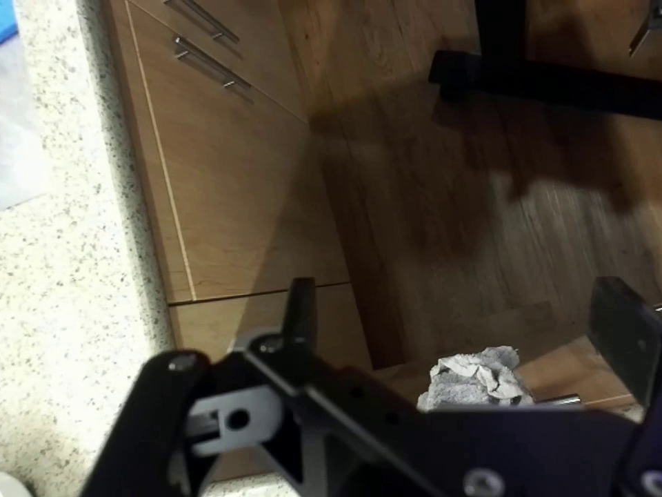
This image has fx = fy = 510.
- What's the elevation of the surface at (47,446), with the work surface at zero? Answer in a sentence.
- Its height is 0.0 centimeters.
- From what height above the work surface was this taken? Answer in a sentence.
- It's 42.5 centimeters up.
